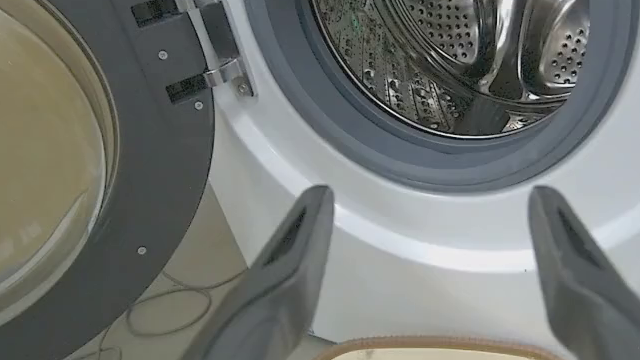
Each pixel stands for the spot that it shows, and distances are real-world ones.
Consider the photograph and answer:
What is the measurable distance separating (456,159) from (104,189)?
1.035 feet

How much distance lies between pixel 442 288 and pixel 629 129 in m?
0.259

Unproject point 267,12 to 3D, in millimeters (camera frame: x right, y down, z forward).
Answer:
(-47, -155, 469)

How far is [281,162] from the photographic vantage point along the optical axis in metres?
0.570

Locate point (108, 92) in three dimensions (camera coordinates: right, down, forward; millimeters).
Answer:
(-176, -75, 455)

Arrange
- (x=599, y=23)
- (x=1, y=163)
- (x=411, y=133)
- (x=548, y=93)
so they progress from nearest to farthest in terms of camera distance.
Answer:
1. (x=599, y=23)
2. (x=1, y=163)
3. (x=411, y=133)
4. (x=548, y=93)

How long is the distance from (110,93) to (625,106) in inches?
16.37

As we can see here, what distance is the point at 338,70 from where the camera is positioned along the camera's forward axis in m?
0.543

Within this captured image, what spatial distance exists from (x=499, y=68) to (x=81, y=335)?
2.116ft

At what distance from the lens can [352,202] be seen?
543 millimetres

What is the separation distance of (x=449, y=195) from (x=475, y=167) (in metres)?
0.046

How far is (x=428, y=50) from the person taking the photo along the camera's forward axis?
772 mm

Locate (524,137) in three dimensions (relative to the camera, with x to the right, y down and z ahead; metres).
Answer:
(0.172, -0.036, 0.392)

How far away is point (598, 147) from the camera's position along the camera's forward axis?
34.4cm

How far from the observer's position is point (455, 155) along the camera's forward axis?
1.493 ft

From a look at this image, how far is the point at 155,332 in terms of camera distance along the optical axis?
2.958ft

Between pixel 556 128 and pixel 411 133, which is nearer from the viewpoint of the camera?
pixel 556 128

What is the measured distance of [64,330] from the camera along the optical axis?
507mm

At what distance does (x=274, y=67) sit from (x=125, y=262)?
0.236 meters

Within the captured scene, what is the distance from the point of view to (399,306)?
57.1 centimetres

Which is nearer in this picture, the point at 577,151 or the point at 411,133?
the point at 577,151

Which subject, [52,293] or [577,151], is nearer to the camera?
[577,151]

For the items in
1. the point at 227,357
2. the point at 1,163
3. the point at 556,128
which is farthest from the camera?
the point at 1,163
